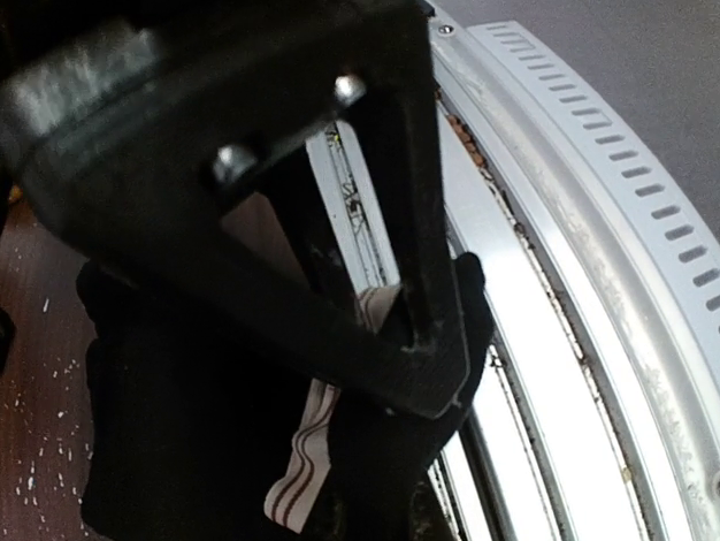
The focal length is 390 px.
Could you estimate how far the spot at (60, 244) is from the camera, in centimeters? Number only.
20.9

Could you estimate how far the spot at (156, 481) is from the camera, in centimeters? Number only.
10.2

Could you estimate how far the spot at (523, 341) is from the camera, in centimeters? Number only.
12.1

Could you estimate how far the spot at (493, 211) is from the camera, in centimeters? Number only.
14.9

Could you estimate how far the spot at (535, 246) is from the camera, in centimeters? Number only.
13.7

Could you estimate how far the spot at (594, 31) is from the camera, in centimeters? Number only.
20.1

